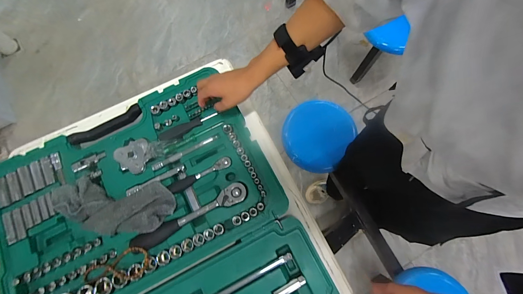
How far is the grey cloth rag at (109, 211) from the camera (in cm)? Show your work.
Edge pixels: (51, 200), (175, 209)
Physical size ≈ 24.8 cm
Size in pixels = √((175 - 51)² + (209 - 200)²) = 124 px
Focal length ≈ 240 px
Depth = focal length · physical size / size in pixels = 240 · 24.8 / 124 = 48.0 cm
